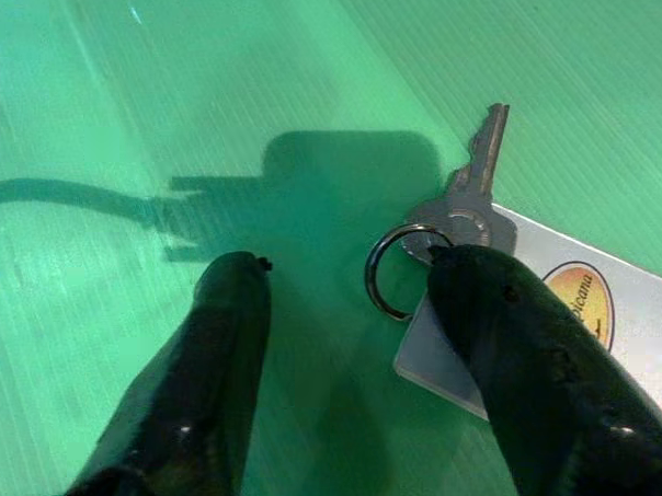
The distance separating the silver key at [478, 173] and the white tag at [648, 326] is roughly 0.05 m.
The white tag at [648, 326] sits 0.10 m from the camera.
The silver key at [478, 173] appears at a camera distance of 0.12 m.
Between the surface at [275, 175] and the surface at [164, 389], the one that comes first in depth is the surface at [164, 389].
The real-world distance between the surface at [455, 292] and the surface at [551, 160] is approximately 0.06 m.
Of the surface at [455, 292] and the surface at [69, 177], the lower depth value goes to the surface at [455, 292].
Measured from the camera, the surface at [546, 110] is 0.13 m away.
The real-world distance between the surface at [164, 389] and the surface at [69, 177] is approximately 0.09 m.
